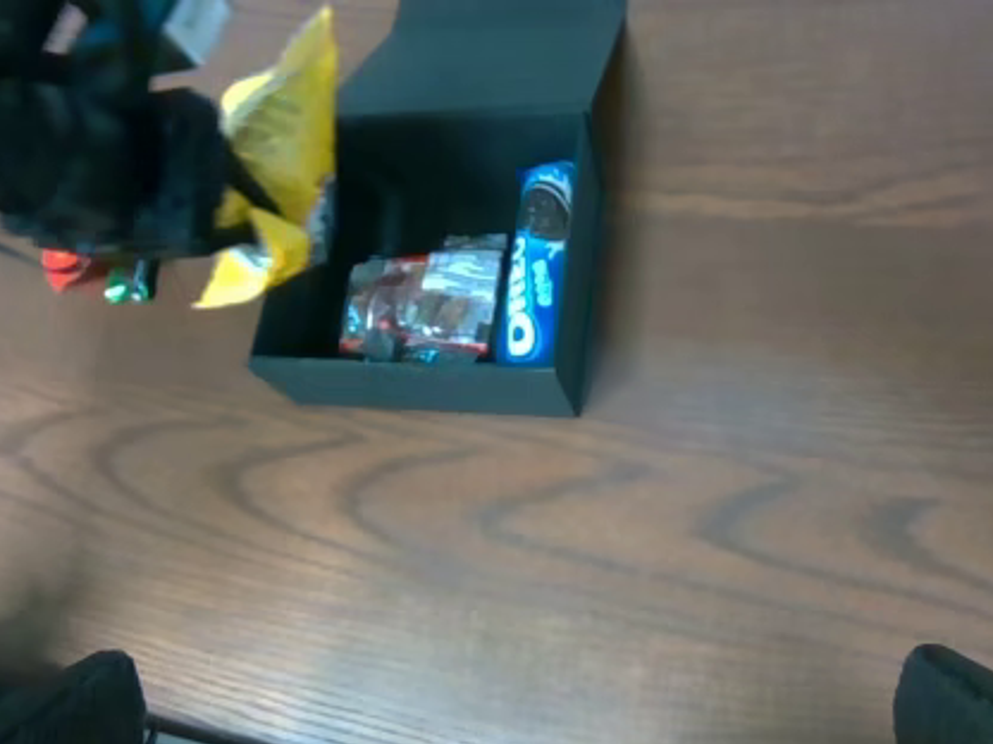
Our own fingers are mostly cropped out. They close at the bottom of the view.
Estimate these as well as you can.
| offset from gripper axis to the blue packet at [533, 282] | right: 13 mm and down: 50 mm |
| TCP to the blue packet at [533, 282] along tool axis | 412 mm |
